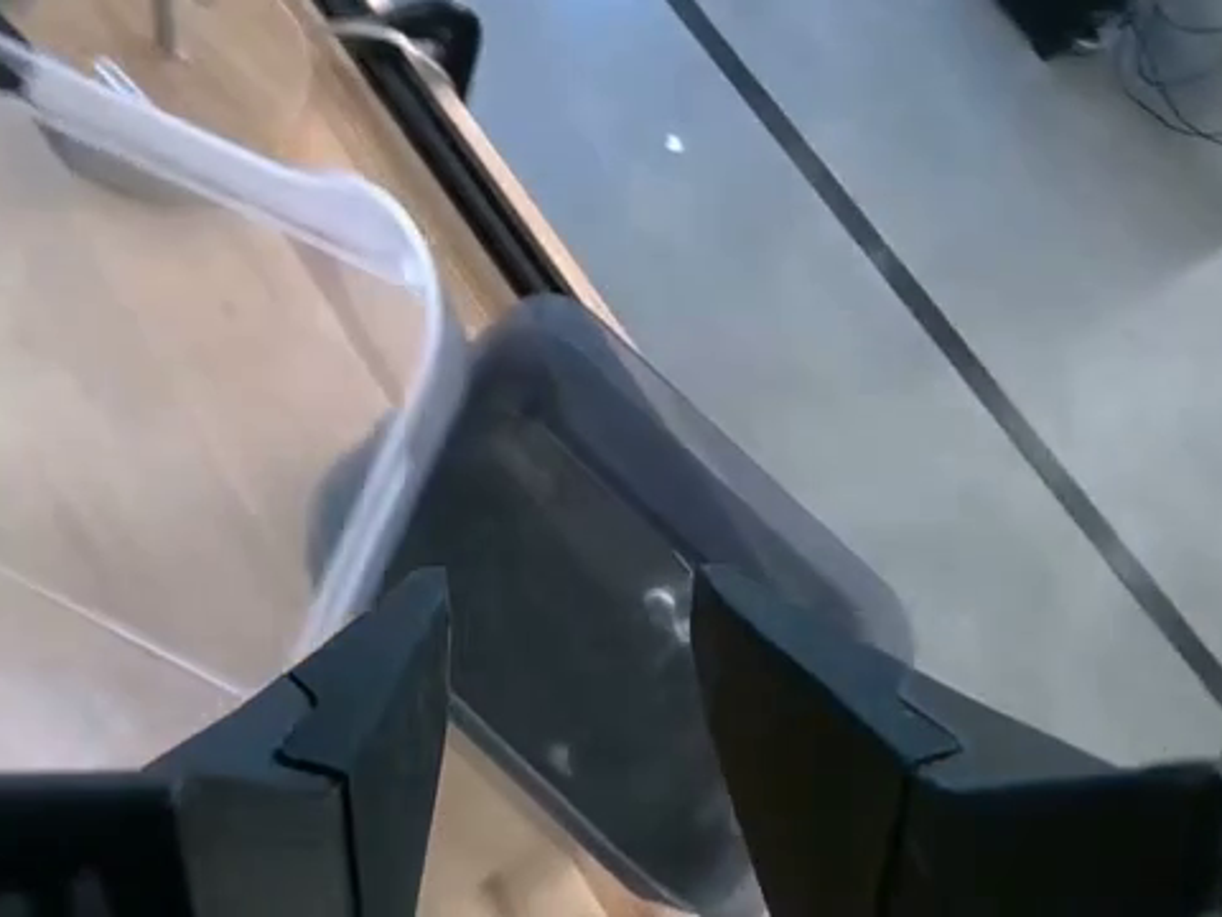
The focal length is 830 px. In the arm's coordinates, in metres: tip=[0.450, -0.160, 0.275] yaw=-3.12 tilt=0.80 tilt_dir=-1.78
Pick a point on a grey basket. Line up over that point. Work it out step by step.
Grey basket: pixel (627, 635)
Spot straight below the gripper: (373, 757)
Error right in the picture ≈ 0.117 m
Error up in the picture ≈ 0.057 m
Picture right, in the arm's axes = (cos(yaw), sin(yaw)) = (cos(-3.12), sin(-3.12)) = (-1.000, -0.022)
Picture up, in the arm's axes = (-sin(yaw), cos(yaw)) = (0.022, -1.000)
Move = error right * picture right + error up * picture up = 0.117 * (-1.000, -0.022) + 0.057 * (0.022, -1.000) = (-0.116, -0.060) m
New position = tip + move = (0.450, -0.160) + (-0.116, -0.060) = (0.334, -0.220) m
Distance to move = sqrt((-0.116)^2 + (-0.060)^2) = 0.131 m
Lined up to begin with (within 0.02 m)? 0.131 >= 0.02, so no
